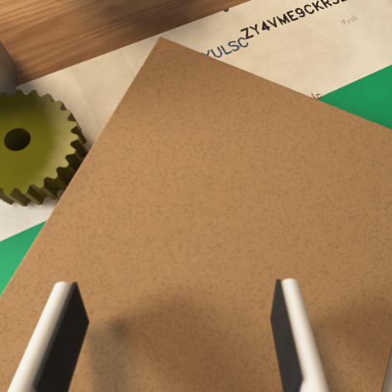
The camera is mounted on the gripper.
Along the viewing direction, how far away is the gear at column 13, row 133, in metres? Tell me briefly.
About 0.172 m.
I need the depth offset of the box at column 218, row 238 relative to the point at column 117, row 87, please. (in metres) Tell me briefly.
Something like -0.048 m.
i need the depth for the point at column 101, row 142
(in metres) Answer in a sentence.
The depth is 0.164 m.
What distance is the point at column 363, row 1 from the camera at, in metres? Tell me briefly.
Looks like 0.224 m.
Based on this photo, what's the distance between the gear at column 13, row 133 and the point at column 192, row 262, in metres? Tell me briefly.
About 0.106 m.
